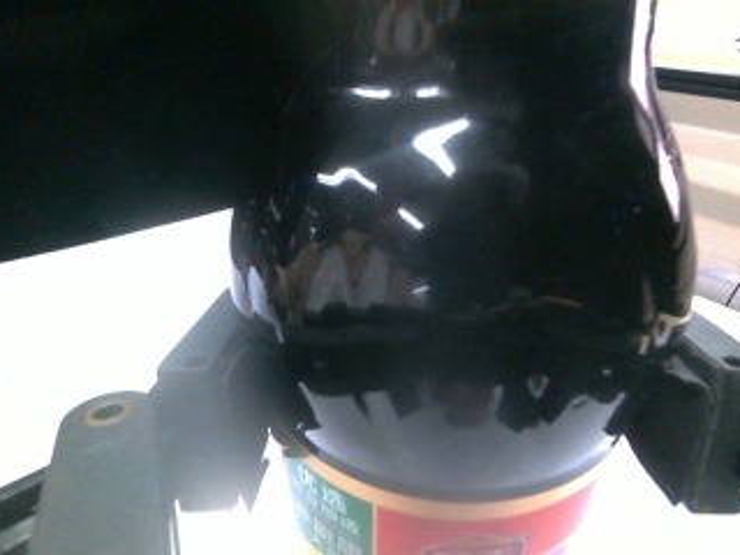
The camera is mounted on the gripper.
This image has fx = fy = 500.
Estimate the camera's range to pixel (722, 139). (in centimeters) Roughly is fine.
Estimated at 113 centimeters.
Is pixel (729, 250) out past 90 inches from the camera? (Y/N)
N.
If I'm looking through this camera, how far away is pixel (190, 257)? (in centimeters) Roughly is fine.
The depth is 40 centimeters.
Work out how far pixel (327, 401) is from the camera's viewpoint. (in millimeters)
I'd say 66 millimeters.
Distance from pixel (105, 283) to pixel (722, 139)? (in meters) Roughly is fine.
About 1.30 meters.
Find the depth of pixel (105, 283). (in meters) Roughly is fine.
Depth: 0.37 meters.
